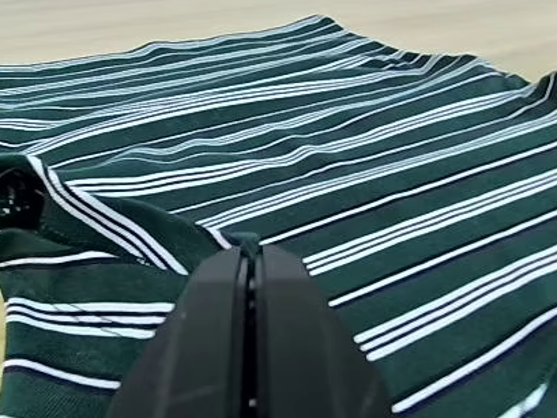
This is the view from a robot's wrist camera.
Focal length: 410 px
Input: How far away does the spot at (x=140, y=3) sit from the point where this was shot (cm)?
Output: 45.0 centimeters
Input: Which of the spot at (x=60, y=356) or the spot at (x=365, y=110) is the shorter distance from the camera?
Output: the spot at (x=60, y=356)
Input: How far away from the viewer does the spot at (x=192, y=210) sit (cm)?
Output: 16.6 centimeters
